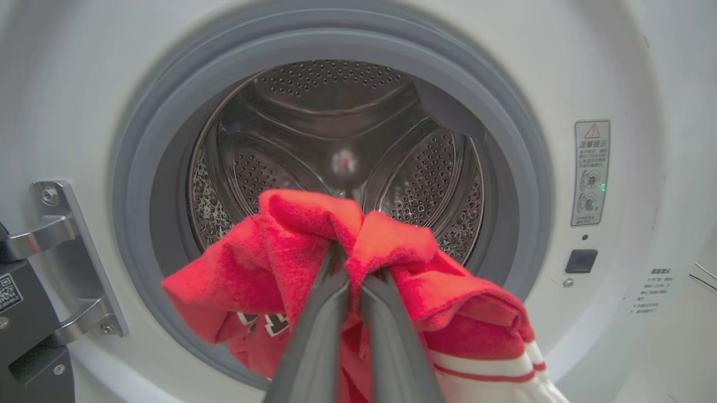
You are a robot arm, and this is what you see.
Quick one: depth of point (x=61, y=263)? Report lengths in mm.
Approximately 177 mm.

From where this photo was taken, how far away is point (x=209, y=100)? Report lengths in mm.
Approximately 160 mm.

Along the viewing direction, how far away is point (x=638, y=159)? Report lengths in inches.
Approximately 6.8 in.

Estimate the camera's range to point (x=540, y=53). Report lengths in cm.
Approximately 15.2 cm.

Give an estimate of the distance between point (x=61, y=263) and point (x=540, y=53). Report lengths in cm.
Approximately 33.0 cm.

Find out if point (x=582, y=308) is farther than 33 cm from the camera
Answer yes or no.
No.

